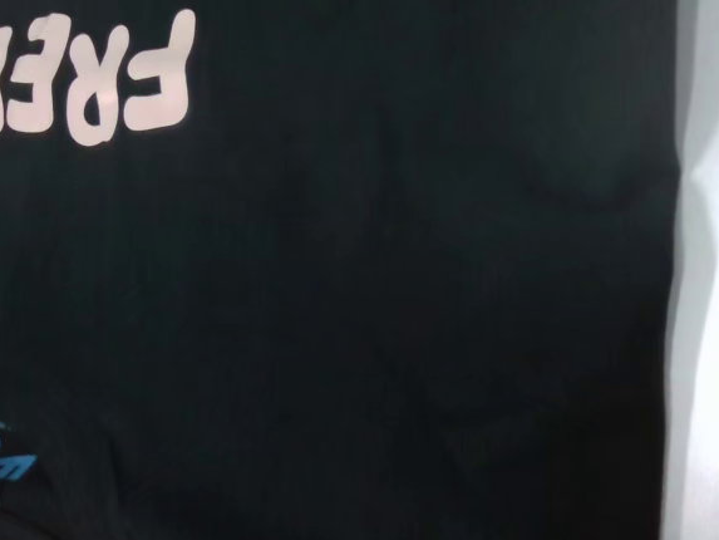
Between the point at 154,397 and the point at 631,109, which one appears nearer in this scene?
the point at 631,109

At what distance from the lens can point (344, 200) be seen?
25.3 cm

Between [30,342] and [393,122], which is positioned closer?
[393,122]

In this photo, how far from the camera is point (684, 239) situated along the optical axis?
0.20 meters

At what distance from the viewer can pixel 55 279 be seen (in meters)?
0.32

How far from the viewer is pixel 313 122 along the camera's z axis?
264 millimetres

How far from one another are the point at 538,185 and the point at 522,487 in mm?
86

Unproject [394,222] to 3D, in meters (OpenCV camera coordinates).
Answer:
(0.011, -0.015, 0.242)

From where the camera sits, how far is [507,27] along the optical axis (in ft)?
0.76

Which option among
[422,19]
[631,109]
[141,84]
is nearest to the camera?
[631,109]

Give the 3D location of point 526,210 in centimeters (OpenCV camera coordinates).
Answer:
(4.9, -1.7, 22.1)

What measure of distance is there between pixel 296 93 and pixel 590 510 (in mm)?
165

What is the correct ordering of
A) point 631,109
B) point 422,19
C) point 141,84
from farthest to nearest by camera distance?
point 141,84, point 422,19, point 631,109

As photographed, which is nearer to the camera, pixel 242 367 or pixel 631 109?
pixel 631 109

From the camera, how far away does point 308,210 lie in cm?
26.0

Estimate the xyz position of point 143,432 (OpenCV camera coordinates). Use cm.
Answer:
(-8.0, 6.0, 28.4)

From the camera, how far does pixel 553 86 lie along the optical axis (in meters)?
0.22

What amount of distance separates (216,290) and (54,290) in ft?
0.29

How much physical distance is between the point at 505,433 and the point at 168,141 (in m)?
0.17

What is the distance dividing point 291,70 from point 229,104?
0.096 feet

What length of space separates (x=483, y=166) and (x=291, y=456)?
0.368 ft

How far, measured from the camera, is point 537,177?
0.723ft

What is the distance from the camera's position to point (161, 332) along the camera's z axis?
0.29 metres
